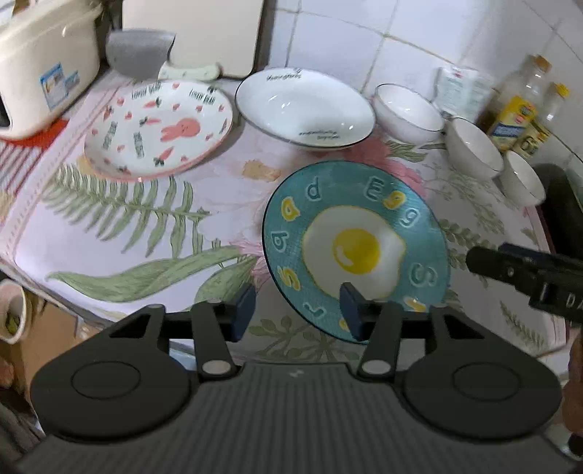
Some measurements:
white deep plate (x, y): (306, 106)
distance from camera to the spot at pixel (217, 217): 28 cm.
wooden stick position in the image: Not in view.
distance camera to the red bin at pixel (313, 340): No red bin visible.
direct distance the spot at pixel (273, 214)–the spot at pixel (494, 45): 49 cm.
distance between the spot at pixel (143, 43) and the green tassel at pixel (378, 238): Not in frame.
